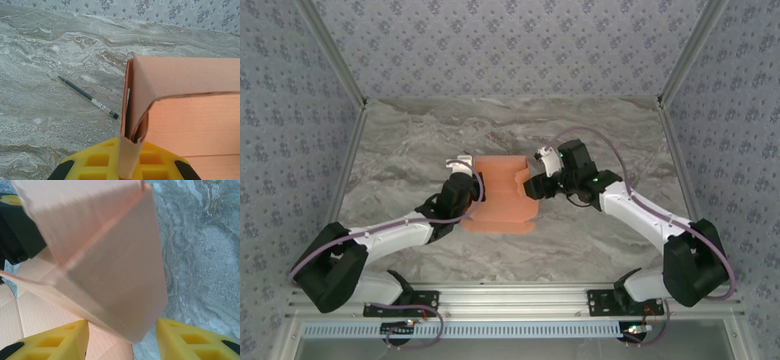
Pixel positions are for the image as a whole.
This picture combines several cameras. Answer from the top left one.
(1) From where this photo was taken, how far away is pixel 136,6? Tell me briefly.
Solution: 461 mm or so.
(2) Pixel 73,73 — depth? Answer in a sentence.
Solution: It's about 287 mm away.
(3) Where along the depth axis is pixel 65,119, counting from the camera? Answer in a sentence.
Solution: Pixel 65,119 sits about 229 mm away.
